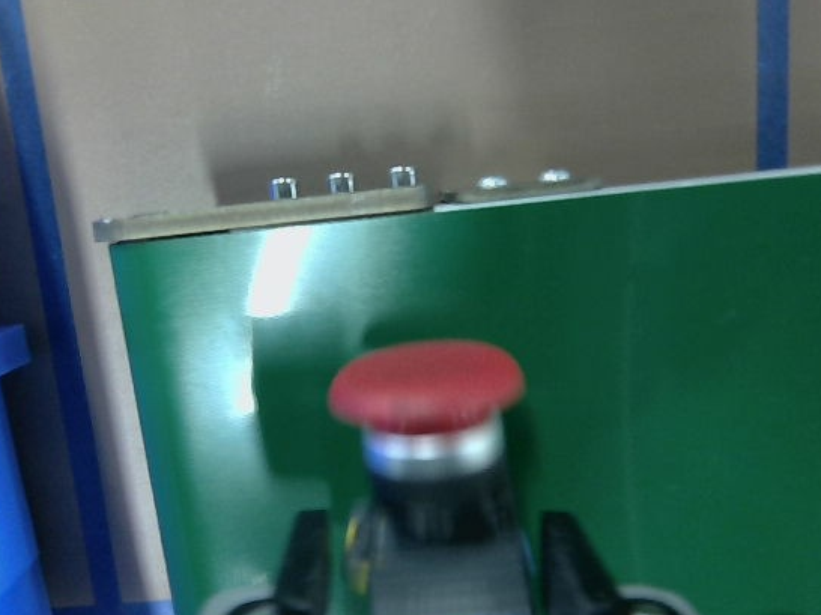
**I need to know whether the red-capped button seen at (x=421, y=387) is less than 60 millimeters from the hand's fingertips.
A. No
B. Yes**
B

